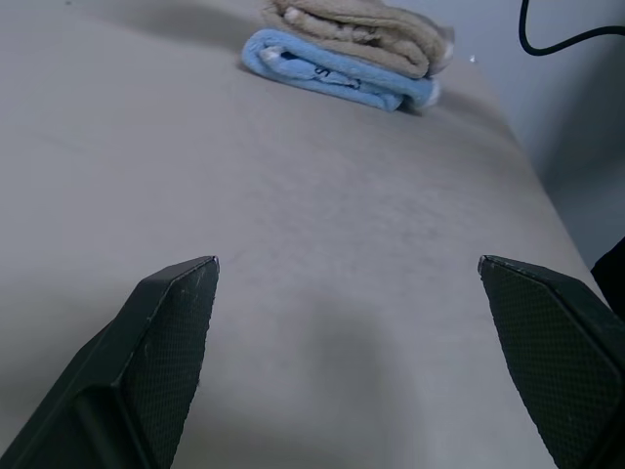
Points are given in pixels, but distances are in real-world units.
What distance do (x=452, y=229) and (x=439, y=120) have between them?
0.179m

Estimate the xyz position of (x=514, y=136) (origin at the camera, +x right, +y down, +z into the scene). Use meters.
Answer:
(0.195, -0.098, 0.373)

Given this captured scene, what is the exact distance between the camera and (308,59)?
0.336 m

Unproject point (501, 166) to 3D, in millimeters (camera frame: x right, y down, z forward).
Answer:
(151, -56, 308)

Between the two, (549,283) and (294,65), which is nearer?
(549,283)

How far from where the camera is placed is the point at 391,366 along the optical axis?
0.446ft

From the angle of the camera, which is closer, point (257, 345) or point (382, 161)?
point (257, 345)

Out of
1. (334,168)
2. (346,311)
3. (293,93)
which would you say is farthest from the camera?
(293,93)

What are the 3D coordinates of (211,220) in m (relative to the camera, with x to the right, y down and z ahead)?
(-0.046, -0.007, 0.174)

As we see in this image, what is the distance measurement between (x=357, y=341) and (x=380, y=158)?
15.8cm

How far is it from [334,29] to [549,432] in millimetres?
333

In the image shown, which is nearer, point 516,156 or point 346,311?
point 346,311

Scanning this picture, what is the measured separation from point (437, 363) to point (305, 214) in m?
0.094

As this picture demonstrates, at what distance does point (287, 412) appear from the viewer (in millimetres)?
113

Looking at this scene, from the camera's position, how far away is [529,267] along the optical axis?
8.8 centimetres

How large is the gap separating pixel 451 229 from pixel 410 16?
0.674 ft

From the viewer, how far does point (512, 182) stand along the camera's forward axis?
0.289m

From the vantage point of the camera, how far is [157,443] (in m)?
0.066

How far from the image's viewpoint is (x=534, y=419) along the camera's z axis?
7.8cm

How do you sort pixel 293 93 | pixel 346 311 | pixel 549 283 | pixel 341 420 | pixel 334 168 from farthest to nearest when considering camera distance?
pixel 293 93, pixel 334 168, pixel 346 311, pixel 341 420, pixel 549 283

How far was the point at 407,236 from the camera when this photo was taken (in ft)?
0.661

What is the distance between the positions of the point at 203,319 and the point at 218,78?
0.892ft

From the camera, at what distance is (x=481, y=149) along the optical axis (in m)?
0.326
